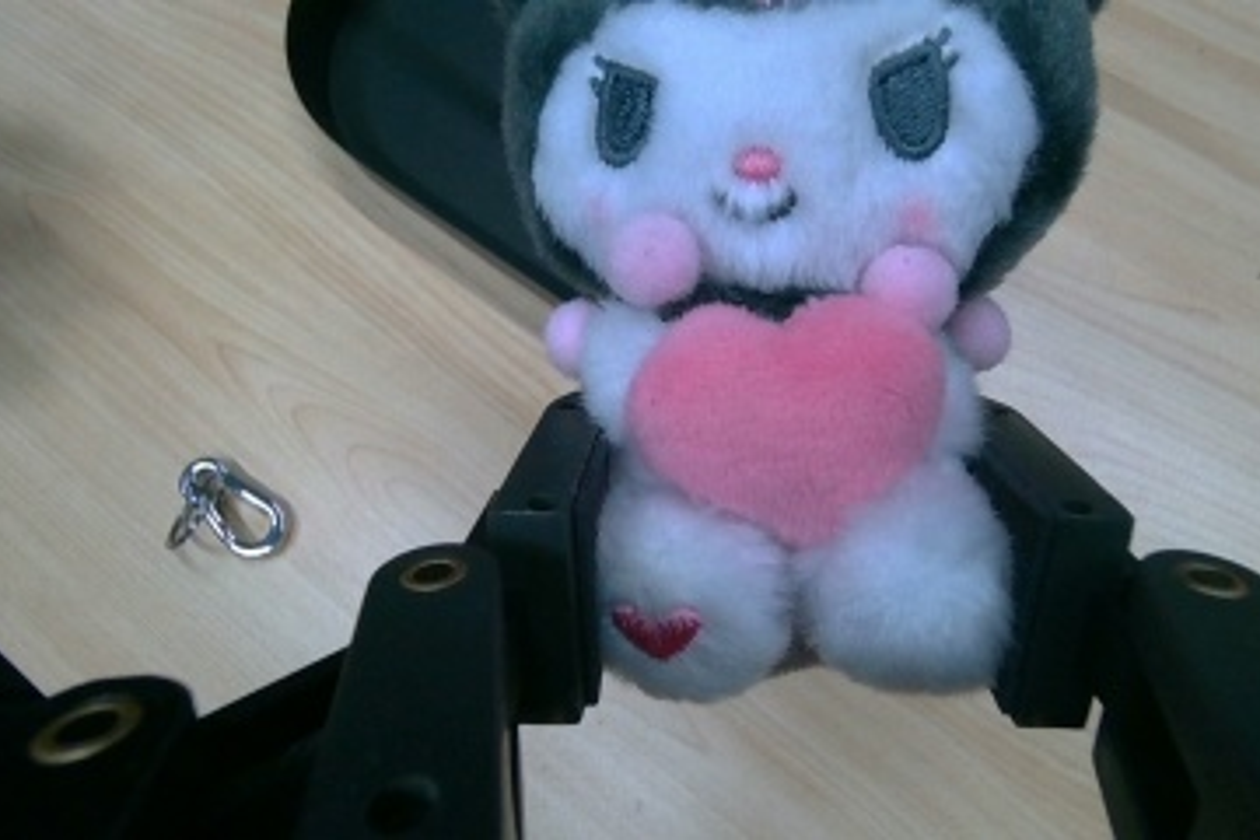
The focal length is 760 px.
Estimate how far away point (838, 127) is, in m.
0.07
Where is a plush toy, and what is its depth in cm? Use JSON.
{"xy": [799, 162], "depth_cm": 6.9}
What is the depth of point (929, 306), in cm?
7.1
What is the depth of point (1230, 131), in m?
0.29
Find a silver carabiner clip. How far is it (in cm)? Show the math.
Pixel: (215, 488)
Edges: (184, 502), (288, 516)
Size in pixels = sqrt((288 - 184)^2 + (516 - 502)^2) = 105 px
True size ≈ 4.2 cm
Depth = focal length * true size / size in pixels = 760 * 4.2 / 105 = 30.4 cm
